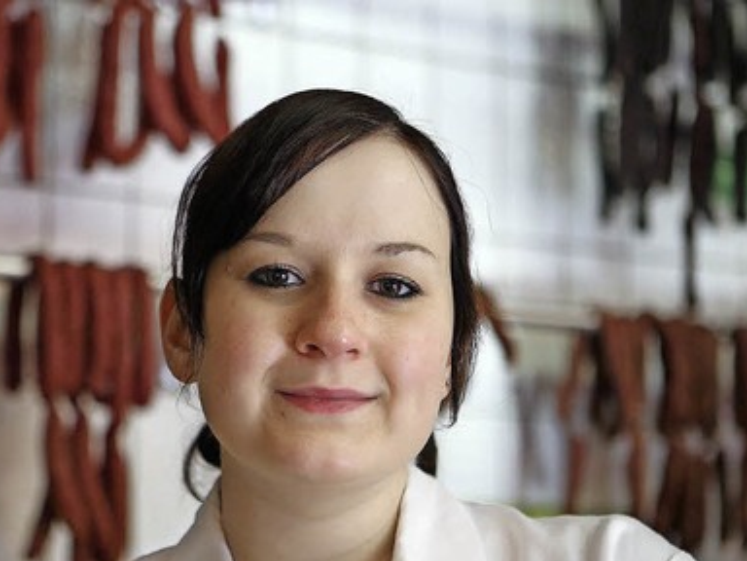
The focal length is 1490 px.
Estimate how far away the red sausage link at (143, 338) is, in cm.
264.8
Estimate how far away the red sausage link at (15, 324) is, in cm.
262.5
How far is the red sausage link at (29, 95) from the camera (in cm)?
264.8
